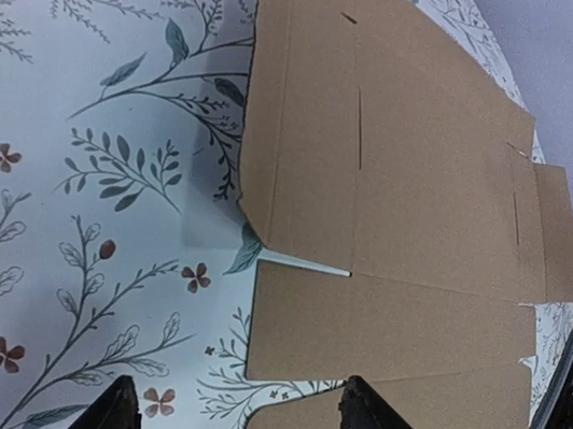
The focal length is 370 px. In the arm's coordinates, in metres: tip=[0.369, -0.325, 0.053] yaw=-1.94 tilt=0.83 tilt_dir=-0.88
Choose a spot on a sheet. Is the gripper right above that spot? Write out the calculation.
Sheet: pixel (78, 246)
Spot straight below the gripper: (178, 368)
Error right in the image ≈ -0.041 m
Error up in the image ≈ 0.046 m
Image right, in the arm's axes = (cos(yaw), sin(yaw)) = (cos(-1.94), sin(-1.94)) = (-0.361, -0.933)
Image up, in the arm's axes = (-sin(yaw), cos(yaw)) = (0.933, -0.361)
Move = error right × image right + error up × image up = -0.041 × (-0.361, -0.933) + 0.046 × (0.933, -0.361) = (0.058, 0.022) m
Target = tip + move = (0.369, -0.325) + (0.058, 0.022) = (0.427, -0.303) m
Distance to move = √(0.058² + 0.022²) = 0.062 m
Lined up (within 0.02 m)? 0.062 ≥ 0.02, so no
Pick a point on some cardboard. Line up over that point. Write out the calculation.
Cardboard: pixel (387, 170)
Spot straight below the gripper: (178, 368)
Error right in the image ≈ 0.129 m
Error up in the image ≈ 0.108 m
Image right, in the arm's axes = (cos(yaw), sin(yaw)) = (cos(-1.94), sin(-1.94)) = (-0.361, -0.933)
Image up, in the arm's axes = (-sin(yaw), cos(yaw)) = (0.933, -0.361)
Move = error right × image right + error up × image up = 0.129 × (-0.361, -0.933) + 0.108 × (0.933, -0.361) = (0.054, -0.159) m
Target = tip + move = (0.369, -0.325) + (0.054, -0.159) = (0.423, -0.484) m
Distance to move = √(0.054² + (-0.159)²) = 0.168 m
Lined up before moving (within 0.02 m)? 0.168 ≥ 0.02, so no
